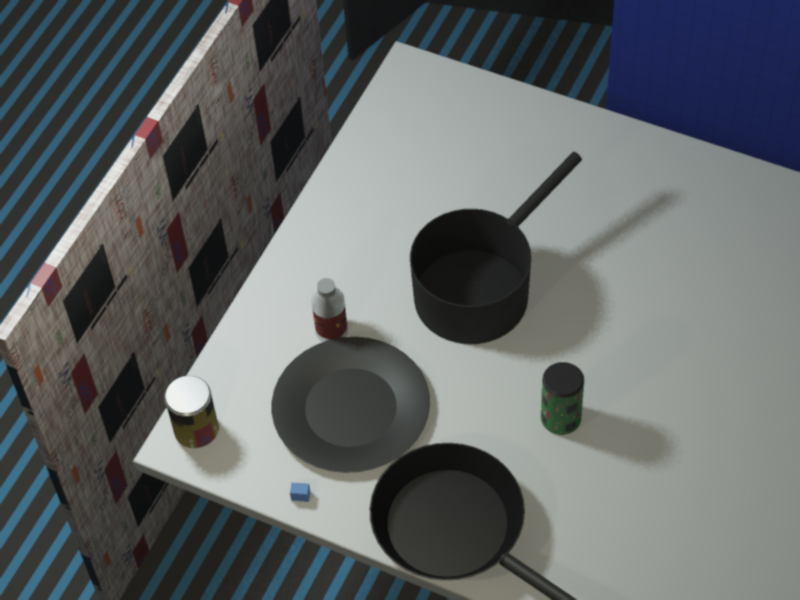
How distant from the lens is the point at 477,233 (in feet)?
10.312

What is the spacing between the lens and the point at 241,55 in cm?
326.2

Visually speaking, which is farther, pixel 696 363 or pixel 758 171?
pixel 758 171

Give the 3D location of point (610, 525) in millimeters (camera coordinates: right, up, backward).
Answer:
(327, -350, -2877)

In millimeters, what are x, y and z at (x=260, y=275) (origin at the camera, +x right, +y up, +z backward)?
(-239, 42, -3175)

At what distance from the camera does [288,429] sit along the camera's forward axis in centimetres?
298.3

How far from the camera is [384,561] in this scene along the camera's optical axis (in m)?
2.857

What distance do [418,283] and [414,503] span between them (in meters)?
0.361

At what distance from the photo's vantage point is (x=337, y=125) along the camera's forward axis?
4.272 meters

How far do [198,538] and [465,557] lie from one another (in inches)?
38.20

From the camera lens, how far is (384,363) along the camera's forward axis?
3051 mm

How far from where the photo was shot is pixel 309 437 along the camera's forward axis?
9.773ft

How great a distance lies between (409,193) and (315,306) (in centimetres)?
35.1

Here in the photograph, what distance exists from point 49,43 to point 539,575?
2232 mm

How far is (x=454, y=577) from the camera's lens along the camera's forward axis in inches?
110.40

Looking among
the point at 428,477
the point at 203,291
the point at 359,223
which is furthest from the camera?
the point at 203,291

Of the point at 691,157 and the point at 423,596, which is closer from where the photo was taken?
the point at 691,157
